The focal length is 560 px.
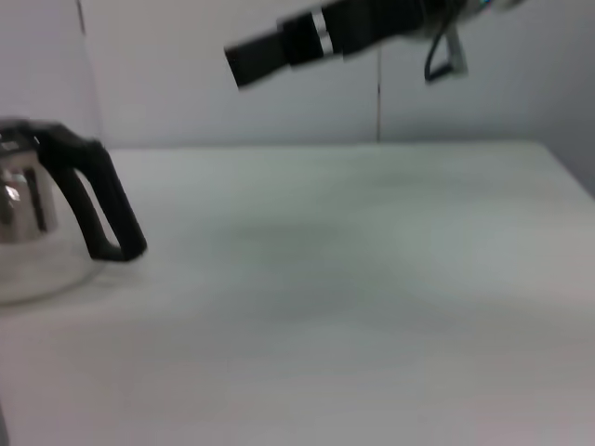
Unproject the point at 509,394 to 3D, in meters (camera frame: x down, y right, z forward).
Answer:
(0.084, 0.109, 0.288)

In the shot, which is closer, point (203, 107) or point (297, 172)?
point (297, 172)

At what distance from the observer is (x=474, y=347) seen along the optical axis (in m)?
0.325

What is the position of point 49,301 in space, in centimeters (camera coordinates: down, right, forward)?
(5.4, -17.4, 41.2)

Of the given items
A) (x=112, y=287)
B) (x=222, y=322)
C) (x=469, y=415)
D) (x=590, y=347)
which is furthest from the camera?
(x=112, y=287)

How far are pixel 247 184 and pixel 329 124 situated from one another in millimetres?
203

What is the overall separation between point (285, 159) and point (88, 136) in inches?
11.56

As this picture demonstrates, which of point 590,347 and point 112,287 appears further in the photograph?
point 112,287

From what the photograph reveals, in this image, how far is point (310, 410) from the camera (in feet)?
0.938

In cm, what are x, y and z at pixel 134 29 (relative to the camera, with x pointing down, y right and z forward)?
(-26.6, -21.0, 76.5)

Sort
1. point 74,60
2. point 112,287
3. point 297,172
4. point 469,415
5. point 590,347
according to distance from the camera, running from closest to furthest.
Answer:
point 469,415 < point 590,347 < point 112,287 < point 297,172 < point 74,60

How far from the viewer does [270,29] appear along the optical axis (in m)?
0.748

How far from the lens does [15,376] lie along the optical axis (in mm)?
331

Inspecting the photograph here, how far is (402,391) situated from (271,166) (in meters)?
0.433

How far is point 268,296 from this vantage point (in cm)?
39.5

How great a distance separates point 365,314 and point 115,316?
0.552 feet

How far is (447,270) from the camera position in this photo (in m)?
0.414

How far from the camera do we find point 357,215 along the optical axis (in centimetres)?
52.7

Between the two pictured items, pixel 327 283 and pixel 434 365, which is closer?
pixel 434 365

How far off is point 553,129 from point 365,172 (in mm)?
288

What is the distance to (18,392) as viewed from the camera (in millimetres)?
316

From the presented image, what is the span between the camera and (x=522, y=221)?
19.32 inches

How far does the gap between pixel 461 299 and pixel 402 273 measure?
0.052 meters
